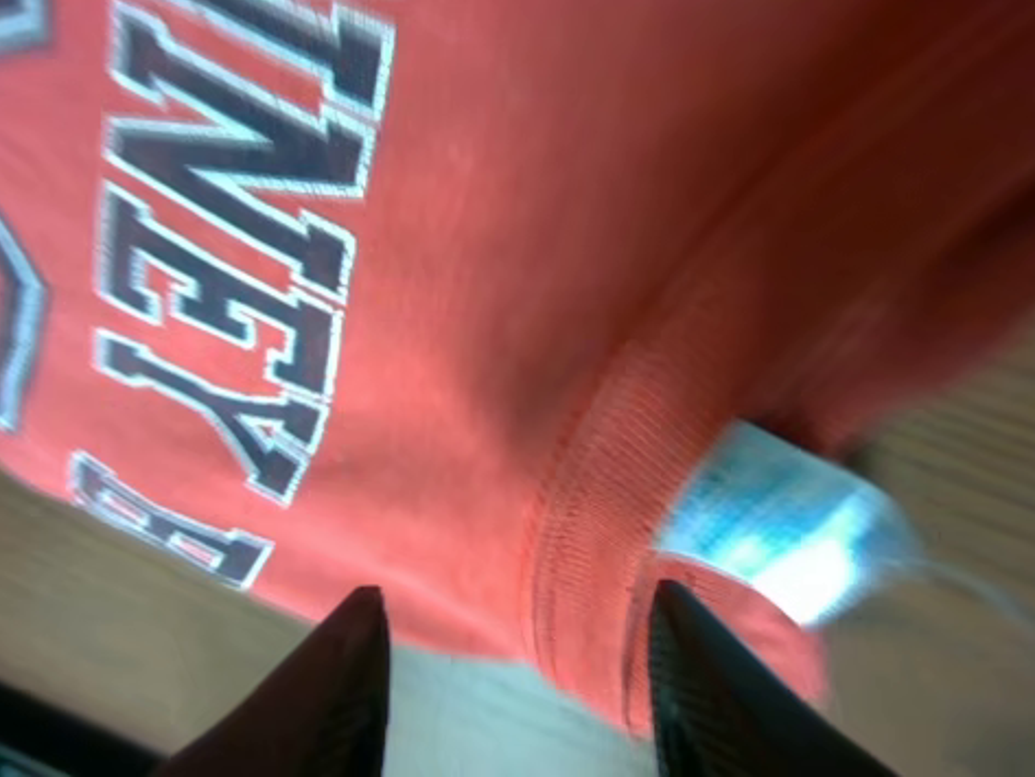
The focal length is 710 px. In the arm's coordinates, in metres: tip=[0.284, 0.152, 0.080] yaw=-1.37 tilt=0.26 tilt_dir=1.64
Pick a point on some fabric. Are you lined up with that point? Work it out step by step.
Fabric: pixel (386, 254)
Where the gripper would land: (605, 391)
Offset right in the picture ≈ -0.054 m
Offset up in the picture ≈ 0.030 m
Picture right, in the arm's axes = (cos(yaw), sin(yaw)) = (cos(-1.37), sin(-1.37)) = (0.199, -0.980)
Picture up, in the arm's axes = (-sin(yaw), cos(yaw)) = (0.980, 0.199)
Move = offset right * picture right + offset up * picture up = -0.054 * (0.199, -0.980) + 0.030 * (0.980, 0.199) = (0.019, 0.059) m
Goal = tip + move = (0.284, 0.152) + (0.019, 0.059) = (0.303, 0.211) m
Distance to move = sqrt(0.019^2 + 0.059^2) = 0.062 m
Lined up (within 0.02 m)? 0.062 >= 0.02, so no
